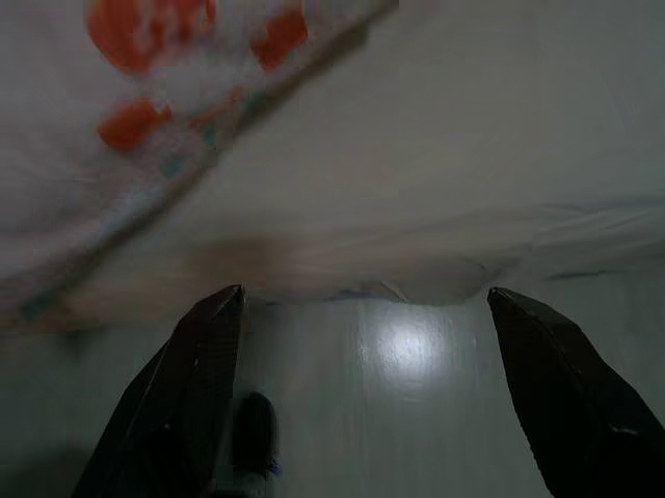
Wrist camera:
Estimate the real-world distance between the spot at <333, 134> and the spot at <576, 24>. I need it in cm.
19.0
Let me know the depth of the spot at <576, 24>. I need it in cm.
29.5
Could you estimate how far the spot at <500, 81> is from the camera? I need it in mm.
288
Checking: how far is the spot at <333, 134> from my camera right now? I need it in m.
0.283
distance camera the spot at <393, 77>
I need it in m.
0.291
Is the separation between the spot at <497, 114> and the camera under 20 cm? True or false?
False.
